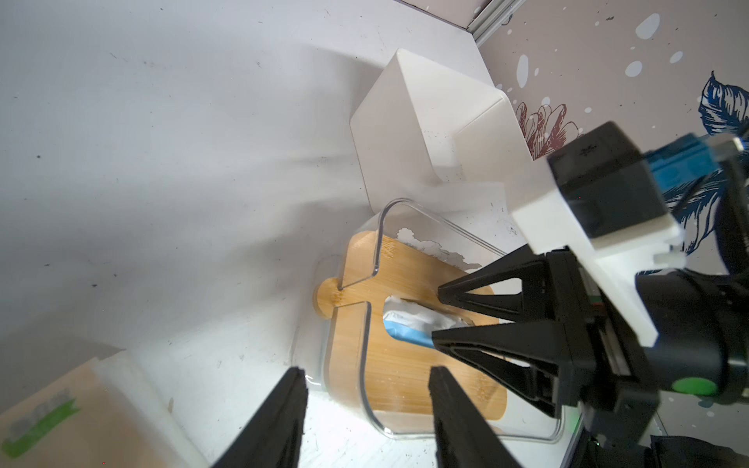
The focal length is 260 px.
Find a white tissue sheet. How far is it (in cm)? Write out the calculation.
Location: (412, 320)
Opposite edges: (417, 344), (428, 308)
Size in pixels = sqrt((428 - 417)^2 + (344 - 308)^2) = 38 px
Physical size: about 2.6 cm
Depth = focal length * physical size / size in pixels = 260 * 2.6 / 38 = 17.8 cm
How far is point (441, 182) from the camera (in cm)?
21.7
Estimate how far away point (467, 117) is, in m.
0.389
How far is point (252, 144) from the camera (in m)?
0.236
